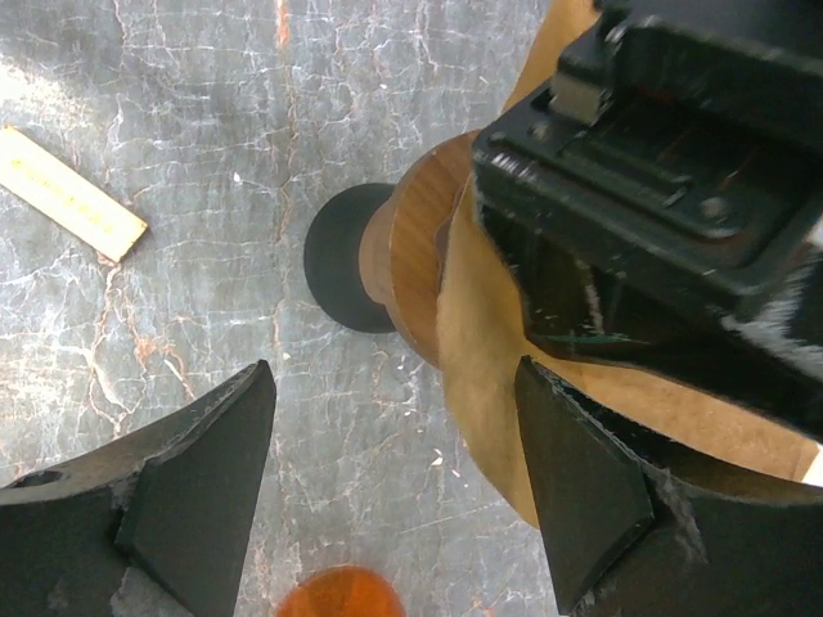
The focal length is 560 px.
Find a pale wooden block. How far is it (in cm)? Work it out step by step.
Location: (14, 161)
Endpoints: (46, 214), (75, 173)
Apparent span = √((75 - 46)² + (214 - 173)²) = 50 px
Real span ≈ 2.4 cm
Distance from the camera = focal length · real span / apparent span = 560 · 2.4 / 50 = 26.9 cm
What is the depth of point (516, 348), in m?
0.152
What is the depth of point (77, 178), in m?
0.270
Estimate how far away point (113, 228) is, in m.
0.277
